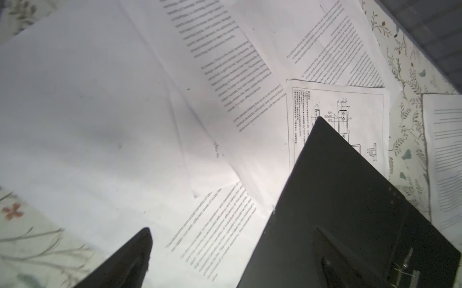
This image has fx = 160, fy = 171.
Operator: How far should the end effector advance along its axis to be level with the drawing sheet located at (x=350, y=104)? Roughly is fine. Answer in a sentence.
Robot: Depth-wise, along the approach, the drawing sheet located at (x=350, y=104) lies in front of the fingers by 191 mm.
Operator: Gripper-to-drawing sheet located at (x=350, y=104) alignment offset, please. Roughly is fine. Answer in a sentence.
Robot: Pointing the fingers straight at the drawing sheet located at (x=350, y=104) calls for a shift of 191 mm right and 25 mm up.
